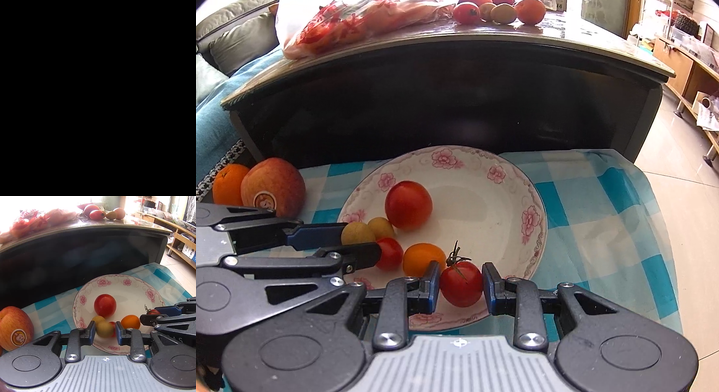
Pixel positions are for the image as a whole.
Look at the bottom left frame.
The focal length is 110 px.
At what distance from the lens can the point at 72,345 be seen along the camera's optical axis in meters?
0.076

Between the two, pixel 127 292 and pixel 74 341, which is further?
pixel 127 292

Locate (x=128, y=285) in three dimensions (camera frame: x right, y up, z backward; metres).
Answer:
(0.069, 0.019, -0.252)

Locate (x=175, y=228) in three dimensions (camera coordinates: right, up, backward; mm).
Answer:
(797, 712, -831)

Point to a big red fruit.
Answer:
[105, 305]

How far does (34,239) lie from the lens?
156 millimetres

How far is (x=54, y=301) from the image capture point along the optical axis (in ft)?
0.796

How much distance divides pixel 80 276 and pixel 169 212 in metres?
1.612

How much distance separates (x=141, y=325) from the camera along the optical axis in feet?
0.638

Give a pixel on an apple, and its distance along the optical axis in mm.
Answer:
(13, 328), 123 mm

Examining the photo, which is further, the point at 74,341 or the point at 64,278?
the point at 64,278

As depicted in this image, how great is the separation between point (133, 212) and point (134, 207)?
12.5 cm

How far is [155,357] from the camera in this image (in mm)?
53

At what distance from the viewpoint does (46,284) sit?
22.9 centimetres

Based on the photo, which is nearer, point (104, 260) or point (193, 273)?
point (104, 260)

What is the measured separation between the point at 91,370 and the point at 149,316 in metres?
0.121

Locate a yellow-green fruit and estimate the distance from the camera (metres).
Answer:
(104,329), 0.151 metres

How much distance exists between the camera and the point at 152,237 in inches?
10.28

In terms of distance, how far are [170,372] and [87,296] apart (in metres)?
0.203

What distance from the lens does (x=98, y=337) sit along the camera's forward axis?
6.80 inches
